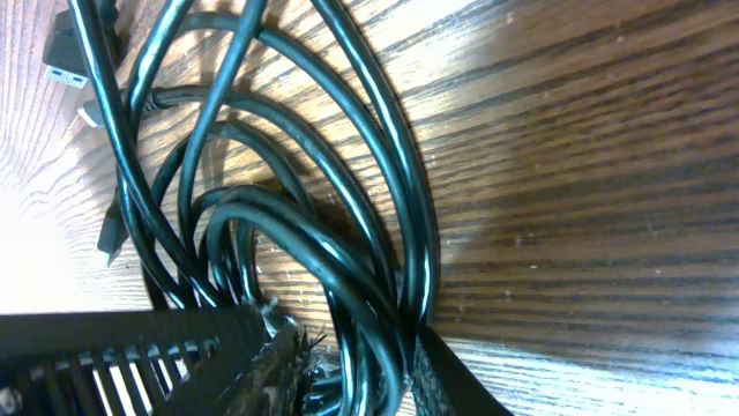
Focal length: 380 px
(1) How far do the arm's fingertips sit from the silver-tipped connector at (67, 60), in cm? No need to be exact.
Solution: 14
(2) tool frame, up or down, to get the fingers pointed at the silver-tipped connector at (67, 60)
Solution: up
